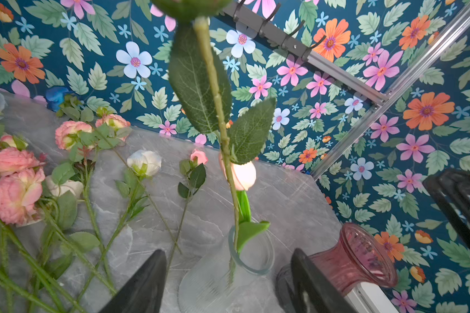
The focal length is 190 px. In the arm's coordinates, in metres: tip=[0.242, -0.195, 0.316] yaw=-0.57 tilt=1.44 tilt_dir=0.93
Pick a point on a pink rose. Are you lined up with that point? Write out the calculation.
Pink rose: at (17, 192)
Going straight down, the gripper lands: below the image
Offset right in the image ≈ -0.229 m
Offset up in the image ≈ 0.136 m
Image right, in the arm's axes = (cos(yaw), sin(yaw)) = (cos(-0.57), sin(-0.57)) = (0.842, -0.540)
Image up, in the arm's axes = (-sin(yaw), cos(yaw)) = (0.540, 0.842)
Move = offset right · image right + offset up · image up = -0.229 · (0.842, -0.540) + 0.136 · (0.540, 0.842) = (-0.119, 0.238) m
Target = tip + move = (0.242, -0.195) + (-0.119, 0.238) = (0.123, 0.043) m
Length of the move = √((-0.119)² + 0.238²) = 0.266 m
Lined up (within 0.02 m)? 0.266 ≥ 0.02, so no
